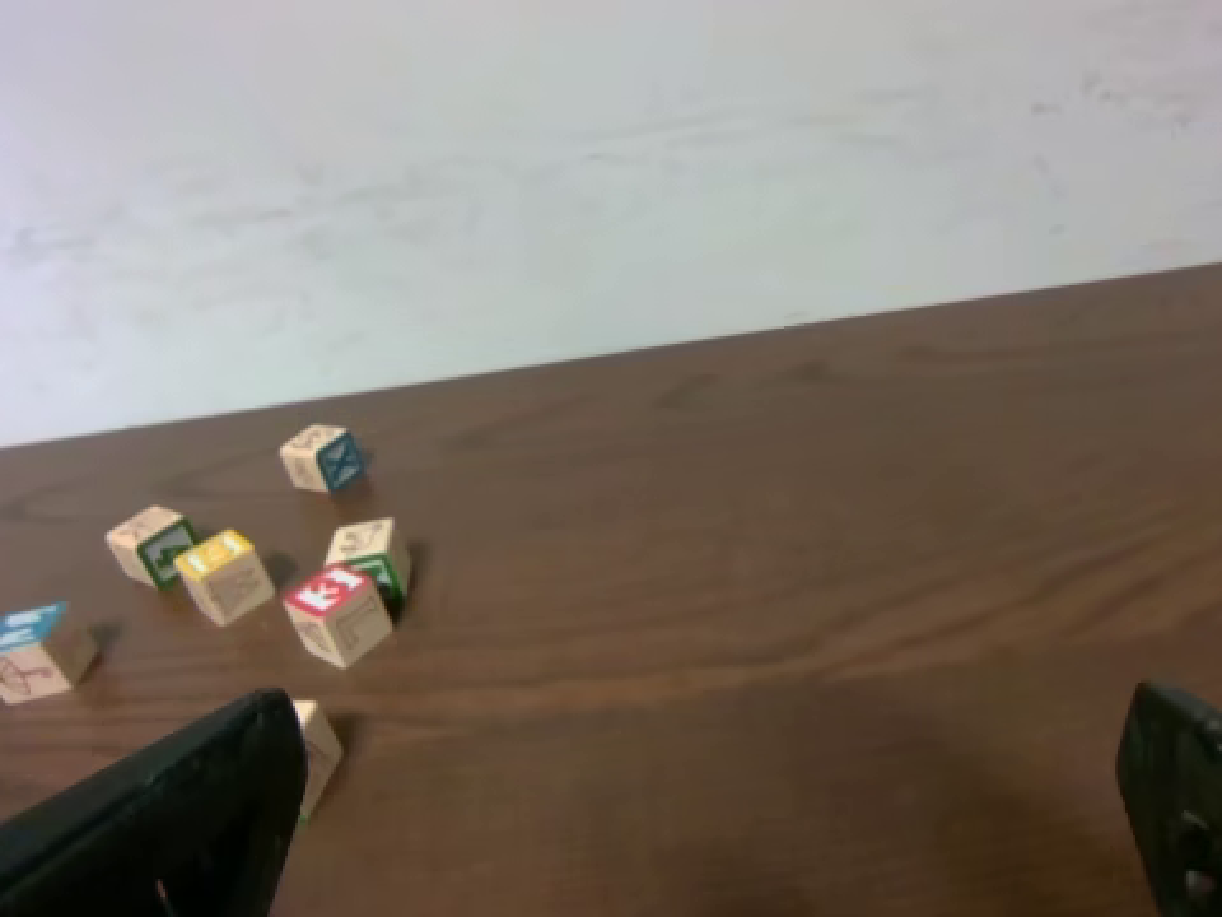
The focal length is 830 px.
Jaw opening for the blue-faced cube at 322,457 (centimeters)? Number only. Answer: 4.3
2 centimeters: is the ball block at 337,610 wider than that? Yes or no? Answer: yes
Who's closer to the camera, the blue-faced cube at 322,457 or the ball block at 337,610? Answer: ball block
